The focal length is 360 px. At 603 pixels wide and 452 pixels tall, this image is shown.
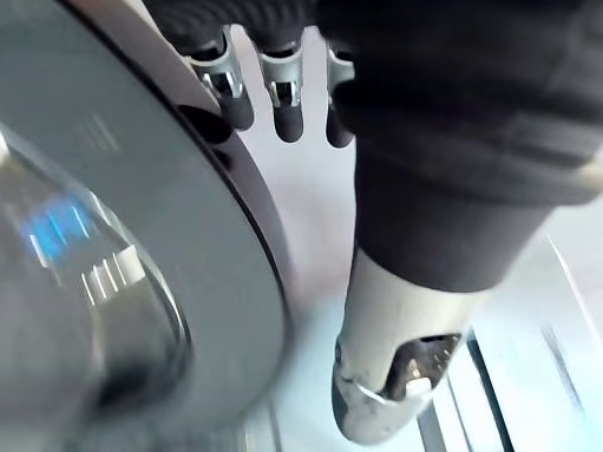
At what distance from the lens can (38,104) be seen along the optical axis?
98 millimetres

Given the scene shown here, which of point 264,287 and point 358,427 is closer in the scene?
point 358,427

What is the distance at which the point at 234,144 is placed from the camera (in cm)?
12.0

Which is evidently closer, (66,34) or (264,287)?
(66,34)

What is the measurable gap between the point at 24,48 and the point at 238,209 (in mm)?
67

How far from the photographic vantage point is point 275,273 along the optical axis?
166 millimetres

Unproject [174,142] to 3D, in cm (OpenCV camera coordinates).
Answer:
(-3.7, -2.4, 10.5)

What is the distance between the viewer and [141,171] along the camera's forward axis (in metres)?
0.110

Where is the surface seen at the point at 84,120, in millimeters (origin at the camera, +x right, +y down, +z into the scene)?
(-60, -29, 102)

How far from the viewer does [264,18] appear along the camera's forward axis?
2.63 inches

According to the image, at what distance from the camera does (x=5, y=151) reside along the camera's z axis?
13.6 centimetres

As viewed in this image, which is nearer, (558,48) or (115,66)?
(558,48)

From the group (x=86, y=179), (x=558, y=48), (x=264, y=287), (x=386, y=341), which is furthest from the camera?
(x=264, y=287)

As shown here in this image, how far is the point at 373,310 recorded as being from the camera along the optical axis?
7.3cm

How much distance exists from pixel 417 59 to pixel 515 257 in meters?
0.039

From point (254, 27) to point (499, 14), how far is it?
0.052m

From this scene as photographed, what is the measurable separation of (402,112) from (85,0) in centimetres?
9.8

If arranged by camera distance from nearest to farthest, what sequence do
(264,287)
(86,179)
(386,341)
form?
(386,341) < (86,179) < (264,287)

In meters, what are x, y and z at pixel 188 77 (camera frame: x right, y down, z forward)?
(-0.035, -0.046, 0.112)

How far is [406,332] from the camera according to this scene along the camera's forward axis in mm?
71

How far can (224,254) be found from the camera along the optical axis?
133 millimetres

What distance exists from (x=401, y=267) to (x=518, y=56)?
0.038 meters
